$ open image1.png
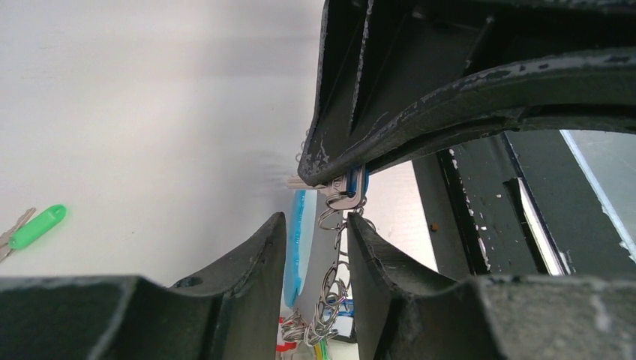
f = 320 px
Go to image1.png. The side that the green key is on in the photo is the left.
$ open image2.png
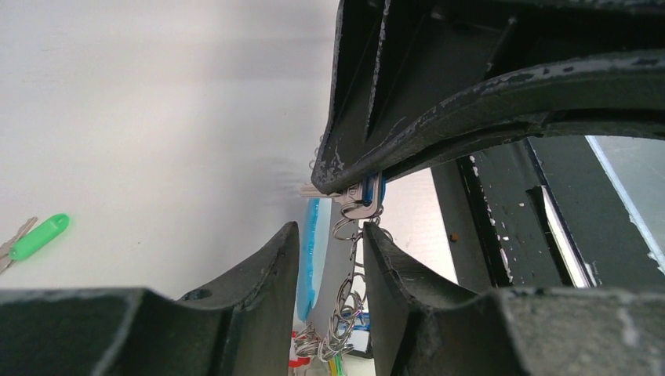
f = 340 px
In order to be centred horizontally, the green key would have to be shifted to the right.
